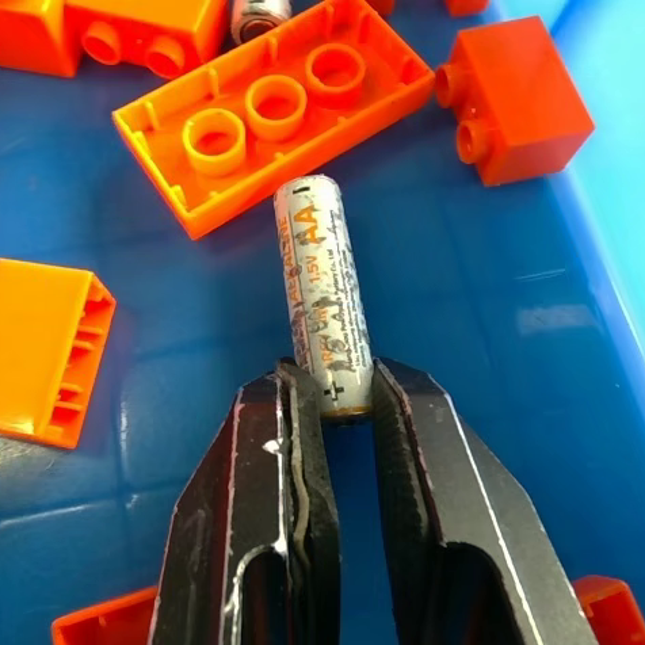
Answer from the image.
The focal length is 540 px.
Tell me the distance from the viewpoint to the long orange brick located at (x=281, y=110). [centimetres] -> Around 11.7 cm.
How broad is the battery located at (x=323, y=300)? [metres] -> It measures about 0.013 m.
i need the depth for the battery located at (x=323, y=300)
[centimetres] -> Roughly 9.5 cm from the viewpoint.
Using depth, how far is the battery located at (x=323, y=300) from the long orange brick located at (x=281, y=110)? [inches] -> About 1.9 in apart.
